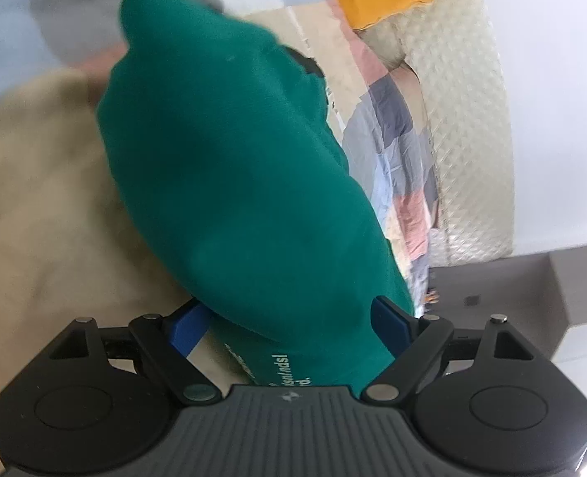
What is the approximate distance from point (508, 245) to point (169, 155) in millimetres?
1720

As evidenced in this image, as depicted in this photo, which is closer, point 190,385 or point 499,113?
point 190,385

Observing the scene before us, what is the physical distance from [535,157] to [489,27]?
635mm

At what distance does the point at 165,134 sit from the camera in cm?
10.4

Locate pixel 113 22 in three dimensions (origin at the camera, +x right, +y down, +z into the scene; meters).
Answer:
(-0.113, -0.134, 0.133)

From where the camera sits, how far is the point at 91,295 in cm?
13.0

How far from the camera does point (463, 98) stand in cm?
97.5

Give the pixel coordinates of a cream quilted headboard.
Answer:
(470, 126)

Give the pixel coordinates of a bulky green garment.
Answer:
(234, 184)

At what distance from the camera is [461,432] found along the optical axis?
0.145ft

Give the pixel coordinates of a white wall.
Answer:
[565, 92]

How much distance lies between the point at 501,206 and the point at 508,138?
34.8 centimetres

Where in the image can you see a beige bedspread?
(23, 225)

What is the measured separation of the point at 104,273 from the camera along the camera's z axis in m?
0.137

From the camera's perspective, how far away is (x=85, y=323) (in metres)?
0.082

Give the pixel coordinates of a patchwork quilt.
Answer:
(399,134)

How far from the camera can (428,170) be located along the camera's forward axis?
1099 millimetres

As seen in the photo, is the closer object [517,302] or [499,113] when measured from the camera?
[499,113]

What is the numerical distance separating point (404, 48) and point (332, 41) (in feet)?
1.846

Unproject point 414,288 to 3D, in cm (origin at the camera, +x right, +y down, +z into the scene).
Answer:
(43.3, 18.0, 103.9)

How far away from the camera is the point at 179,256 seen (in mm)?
119

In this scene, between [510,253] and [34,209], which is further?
[510,253]
